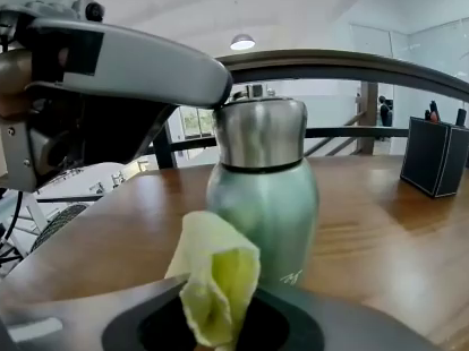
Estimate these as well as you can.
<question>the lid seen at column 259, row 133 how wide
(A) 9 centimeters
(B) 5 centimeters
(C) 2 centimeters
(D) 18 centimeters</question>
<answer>(B) 5 centimeters</answer>
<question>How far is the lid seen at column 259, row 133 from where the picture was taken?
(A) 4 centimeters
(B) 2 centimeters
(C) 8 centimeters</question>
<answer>(C) 8 centimeters</answer>
